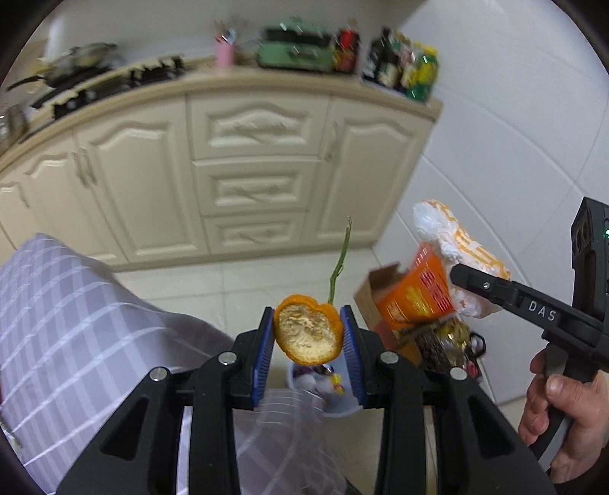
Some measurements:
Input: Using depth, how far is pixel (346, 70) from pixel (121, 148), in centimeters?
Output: 89.2 cm
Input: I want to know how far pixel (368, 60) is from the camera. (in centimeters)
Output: 66.0 cm
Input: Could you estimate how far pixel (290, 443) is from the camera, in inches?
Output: 6.1 in
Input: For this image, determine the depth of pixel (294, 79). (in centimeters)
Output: 49.8 cm
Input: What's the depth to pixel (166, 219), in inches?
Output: 29.5 in
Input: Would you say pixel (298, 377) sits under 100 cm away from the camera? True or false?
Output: True
